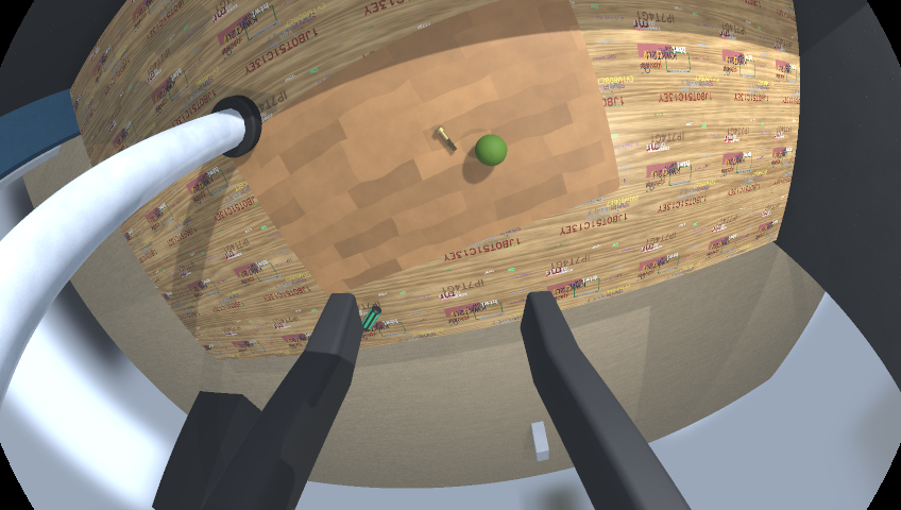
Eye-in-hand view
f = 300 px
gripper to the screwdriver: go left or go right?
Answer:
It's left for the screwdriver.
Give the distance from the end effector fingertips to the bolt.
Answer:
The bolt is 29.6 centimeters away.
What distance along the pointing axis separates the jaws from the ball?
Answer:
Something like 26.5 centimeters.
What's the horizontal offset of the ball from the tool tip in this view?
Answer:
Estimate: 5.7 centimeters right.
Is point (572,41) positioned less than 50 centimeters from the arm's fingertips? True or false?
Answer:
True.
How far am I from point (457,173), measured at the fingertips?
Answer:
Roughly 30.9 centimeters.
